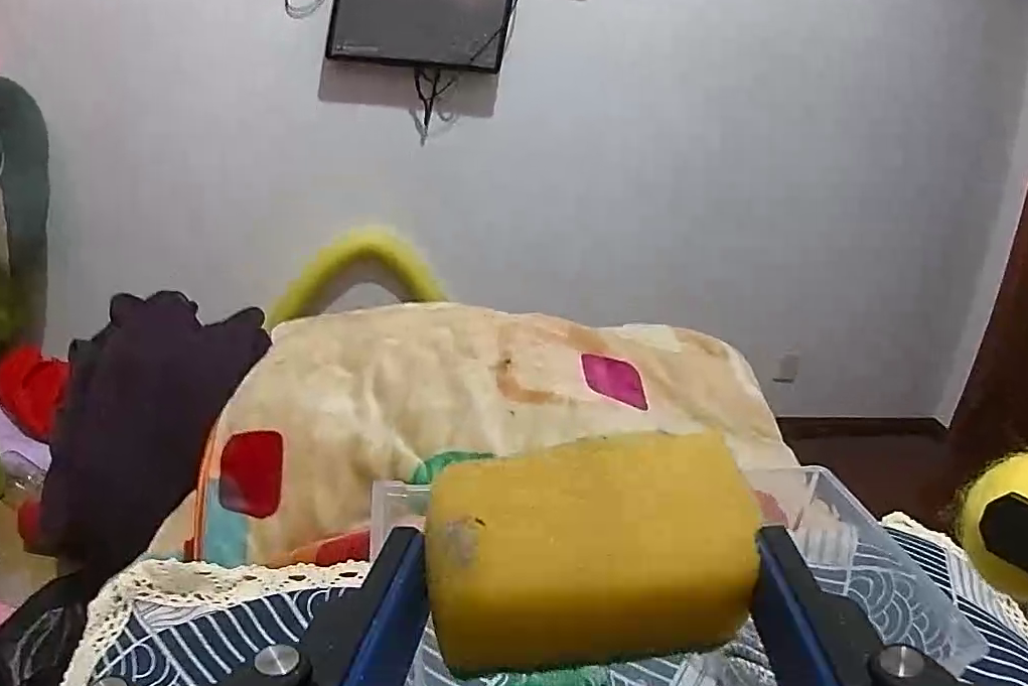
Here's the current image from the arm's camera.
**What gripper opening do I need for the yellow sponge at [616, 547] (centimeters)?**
Somewhere near 4.2 cm.

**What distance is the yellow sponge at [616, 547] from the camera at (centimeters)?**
About 10.2 cm from the camera.

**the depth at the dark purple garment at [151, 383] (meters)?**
About 0.562 m.

